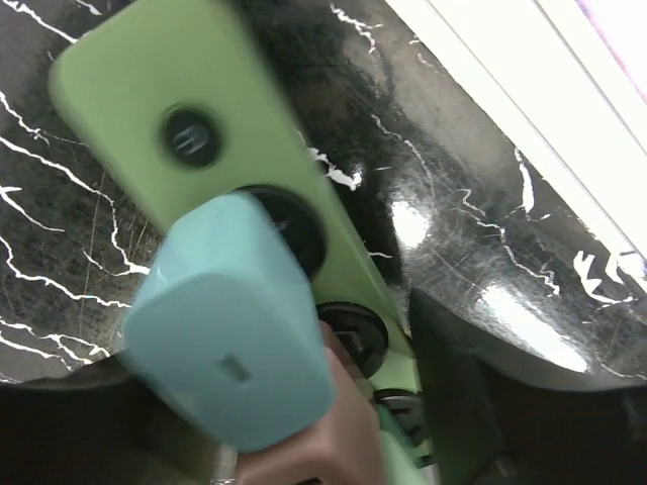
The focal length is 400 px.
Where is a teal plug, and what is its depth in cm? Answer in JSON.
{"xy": [223, 338], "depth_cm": 6.9}
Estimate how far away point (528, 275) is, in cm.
16.3
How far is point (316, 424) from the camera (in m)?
0.085
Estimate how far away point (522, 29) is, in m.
0.122
